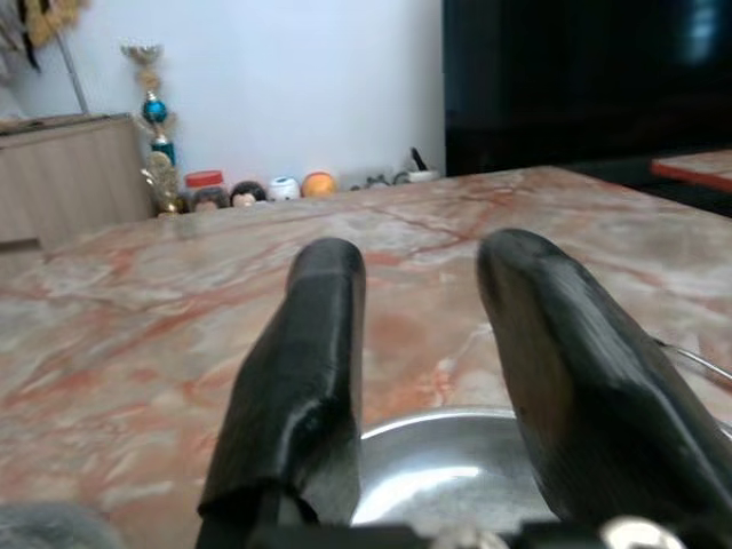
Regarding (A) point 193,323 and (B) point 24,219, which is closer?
(A) point 193,323

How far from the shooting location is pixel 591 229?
537 mm

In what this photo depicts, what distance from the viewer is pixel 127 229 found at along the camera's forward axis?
2.469ft

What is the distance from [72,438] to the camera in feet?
0.940

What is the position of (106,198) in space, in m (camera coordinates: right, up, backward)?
(-0.582, 0.162, -1.024)

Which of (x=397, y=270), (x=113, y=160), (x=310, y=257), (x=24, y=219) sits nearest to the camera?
(x=310, y=257)

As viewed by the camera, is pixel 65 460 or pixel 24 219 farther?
pixel 24 219

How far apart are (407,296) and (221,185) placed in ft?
2.993

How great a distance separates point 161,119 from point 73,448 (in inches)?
45.63

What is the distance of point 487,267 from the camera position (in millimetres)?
97

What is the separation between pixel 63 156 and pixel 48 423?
0.749 m

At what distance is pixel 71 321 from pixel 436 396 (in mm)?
372

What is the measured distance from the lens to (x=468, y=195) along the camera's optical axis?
73.7 centimetres

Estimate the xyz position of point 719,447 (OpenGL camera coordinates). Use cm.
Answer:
(4.6, -2.3, -6.0)

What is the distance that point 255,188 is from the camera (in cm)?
131.2

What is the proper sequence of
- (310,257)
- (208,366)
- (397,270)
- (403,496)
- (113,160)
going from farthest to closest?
(113,160) → (397,270) → (208,366) → (403,496) → (310,257)

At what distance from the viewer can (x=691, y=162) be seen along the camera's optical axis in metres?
0.846

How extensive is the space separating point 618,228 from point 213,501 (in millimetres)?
568

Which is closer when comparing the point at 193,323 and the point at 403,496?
the point at 403,496

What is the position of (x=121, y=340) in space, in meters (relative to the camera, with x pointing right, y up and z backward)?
(-0.215, -0.061, -0.403)

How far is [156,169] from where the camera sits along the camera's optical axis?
3.983ft

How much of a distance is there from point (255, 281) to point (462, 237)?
0.248 m

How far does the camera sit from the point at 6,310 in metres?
0.494
